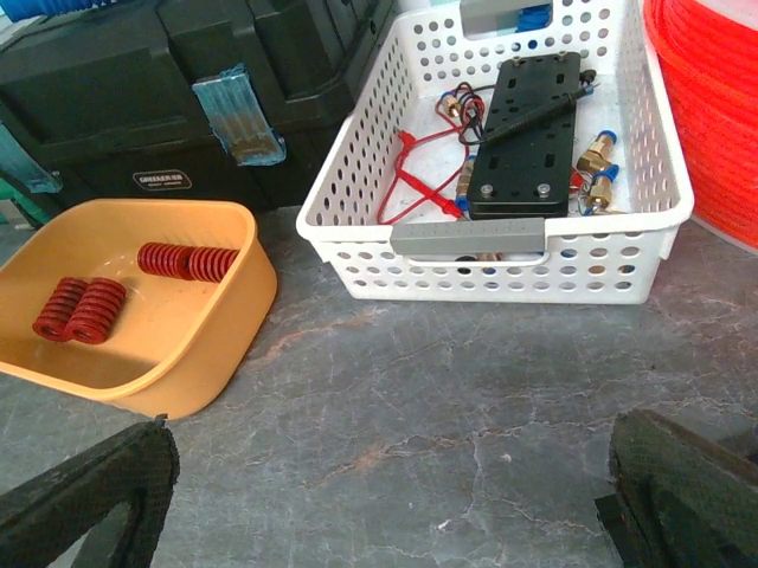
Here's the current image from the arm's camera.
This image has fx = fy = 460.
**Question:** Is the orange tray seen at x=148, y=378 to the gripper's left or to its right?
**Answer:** Left.

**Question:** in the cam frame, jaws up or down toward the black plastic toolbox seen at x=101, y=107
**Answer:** Up.

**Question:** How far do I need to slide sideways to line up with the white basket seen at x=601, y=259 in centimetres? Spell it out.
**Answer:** Eleven centimetres right.

